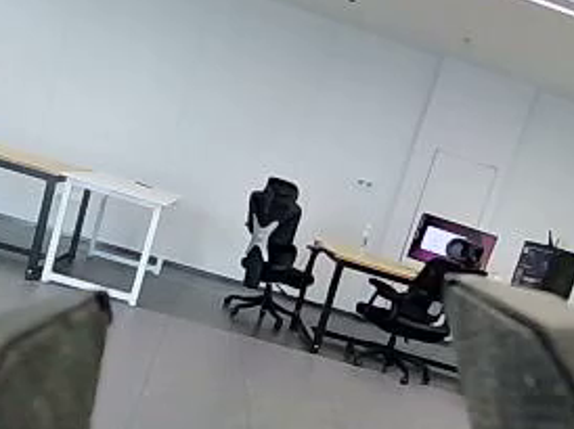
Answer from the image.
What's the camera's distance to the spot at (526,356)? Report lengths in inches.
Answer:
about 2.9in
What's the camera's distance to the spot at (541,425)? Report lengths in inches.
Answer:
about 2.7in
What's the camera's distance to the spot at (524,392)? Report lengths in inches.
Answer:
about 2.9in
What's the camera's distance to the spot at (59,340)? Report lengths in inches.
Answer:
about 3.1in
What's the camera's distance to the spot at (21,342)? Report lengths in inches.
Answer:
about 2.8in
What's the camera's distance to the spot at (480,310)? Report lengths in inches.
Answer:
about 3.3in
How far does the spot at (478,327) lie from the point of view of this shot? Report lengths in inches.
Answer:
about 3.4in
